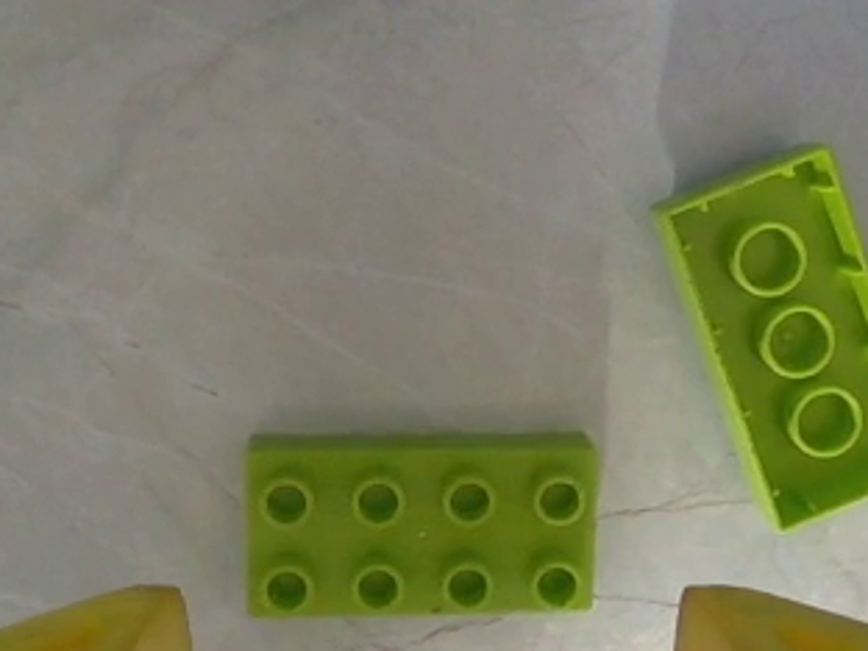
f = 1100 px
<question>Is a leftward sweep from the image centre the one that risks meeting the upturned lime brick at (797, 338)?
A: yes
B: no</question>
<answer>B</answer>
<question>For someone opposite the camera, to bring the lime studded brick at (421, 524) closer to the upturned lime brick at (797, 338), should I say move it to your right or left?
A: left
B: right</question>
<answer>A</answer>
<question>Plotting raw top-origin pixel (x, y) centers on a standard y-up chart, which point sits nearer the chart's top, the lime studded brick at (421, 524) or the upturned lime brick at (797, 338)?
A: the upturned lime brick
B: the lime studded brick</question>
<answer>B</answer>
